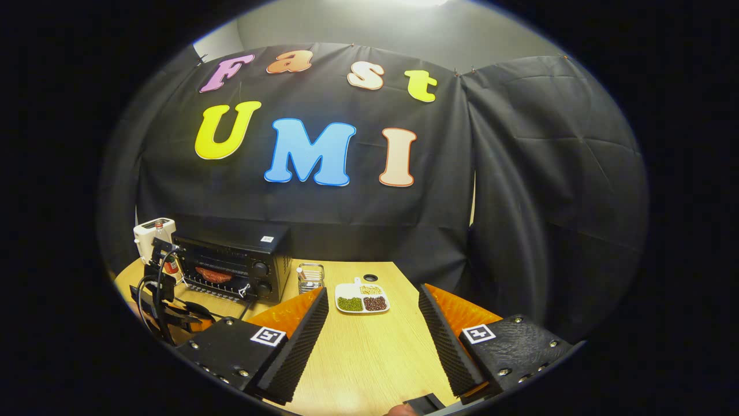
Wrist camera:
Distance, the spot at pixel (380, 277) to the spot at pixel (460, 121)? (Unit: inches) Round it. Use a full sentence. A straight line from the spot at pixel (380, 277) to the spot at pixel (460, 121) would be 35 inches long.
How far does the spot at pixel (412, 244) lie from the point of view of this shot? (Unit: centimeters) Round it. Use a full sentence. In this image, the depth of the spot at pixel (412, 244) is roughly 77 centimeters.
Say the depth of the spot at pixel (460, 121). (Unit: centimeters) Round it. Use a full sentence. In this image, the depth of the spot at pixel (460, 121) is roughly 73 centimeters.
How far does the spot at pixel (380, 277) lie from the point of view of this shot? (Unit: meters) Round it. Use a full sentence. The camera is separated from the spot at pixel (380, 277) by 0.63 meters.
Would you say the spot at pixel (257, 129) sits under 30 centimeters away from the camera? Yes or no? no
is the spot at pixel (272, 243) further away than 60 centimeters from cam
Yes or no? no
